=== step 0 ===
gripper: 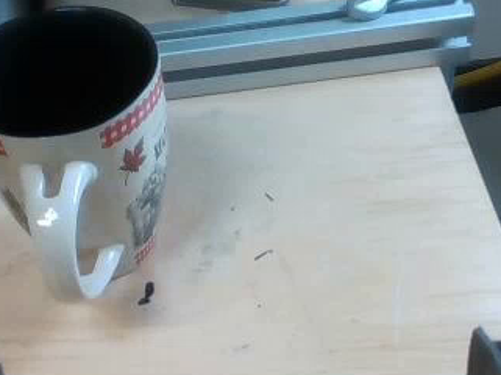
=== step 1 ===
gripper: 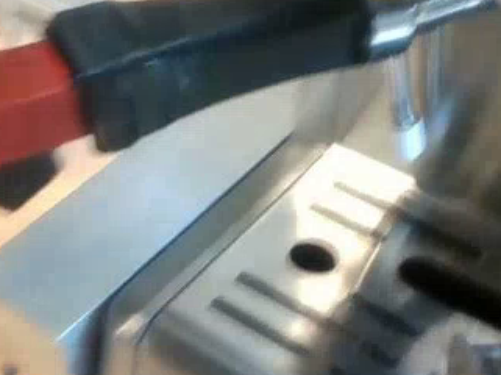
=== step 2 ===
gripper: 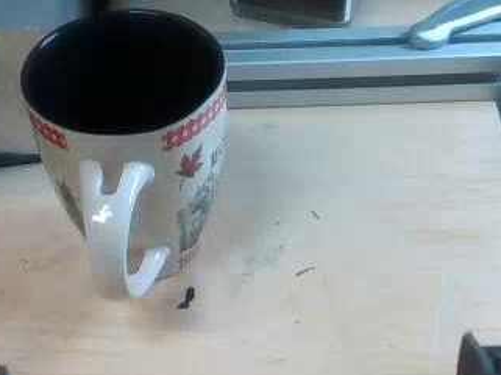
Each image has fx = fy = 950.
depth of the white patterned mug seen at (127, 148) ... 35.7 centimetres
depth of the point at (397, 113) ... 52.2 centimetres
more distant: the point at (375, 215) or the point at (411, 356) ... the point at (375, 215)
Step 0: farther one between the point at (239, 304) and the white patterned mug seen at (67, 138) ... the point at (239, 304)
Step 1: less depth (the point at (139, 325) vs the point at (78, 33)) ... the point at (78, 33)
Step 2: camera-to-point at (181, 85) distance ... 41.3 centimetres
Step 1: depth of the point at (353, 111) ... 38.4 centimetres
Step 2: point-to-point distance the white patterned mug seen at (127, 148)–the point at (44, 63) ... 6.2 centimetres
